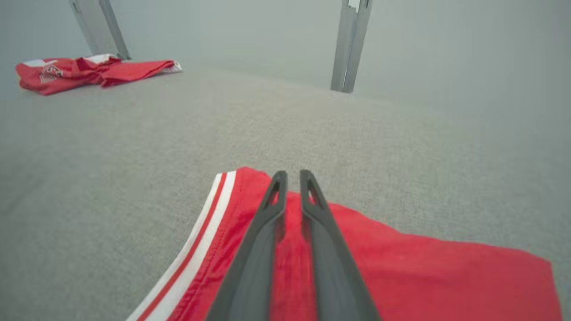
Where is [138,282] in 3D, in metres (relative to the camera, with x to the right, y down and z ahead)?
(-0.101, 0.085, 0.147)

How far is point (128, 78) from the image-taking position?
39.0 centimetres

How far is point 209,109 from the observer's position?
1.017 feet

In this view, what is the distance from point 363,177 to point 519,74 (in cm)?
58.6

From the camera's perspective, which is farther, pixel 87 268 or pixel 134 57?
pixel 134 57

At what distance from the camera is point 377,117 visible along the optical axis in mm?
307

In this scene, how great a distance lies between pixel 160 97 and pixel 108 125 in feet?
0.286

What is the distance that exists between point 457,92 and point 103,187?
75.0cm

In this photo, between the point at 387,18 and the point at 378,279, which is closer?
the point at 378,279

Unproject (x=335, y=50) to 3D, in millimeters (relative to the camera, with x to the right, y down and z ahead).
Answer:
(145, -315, 631)

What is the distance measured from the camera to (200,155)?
233mm

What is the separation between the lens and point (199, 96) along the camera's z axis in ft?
1.128

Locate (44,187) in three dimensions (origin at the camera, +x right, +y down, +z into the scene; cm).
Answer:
(-24.2, 2.8, 21.0)

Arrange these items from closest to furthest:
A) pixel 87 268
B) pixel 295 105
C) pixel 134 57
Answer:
pixel 87 268, pixel 295 105, pixel 134 57

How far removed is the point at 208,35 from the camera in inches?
30.69

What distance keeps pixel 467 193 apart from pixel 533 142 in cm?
19.2

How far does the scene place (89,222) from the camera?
0.180 metres

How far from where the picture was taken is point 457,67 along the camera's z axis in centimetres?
53.4

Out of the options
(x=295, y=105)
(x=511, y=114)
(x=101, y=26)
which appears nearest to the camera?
(x=295, y=105)

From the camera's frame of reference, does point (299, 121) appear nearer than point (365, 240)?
No

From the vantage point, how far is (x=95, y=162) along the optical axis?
9.09 inches

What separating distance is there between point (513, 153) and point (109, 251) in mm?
431

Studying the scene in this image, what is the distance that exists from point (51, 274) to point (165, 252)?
88 mm
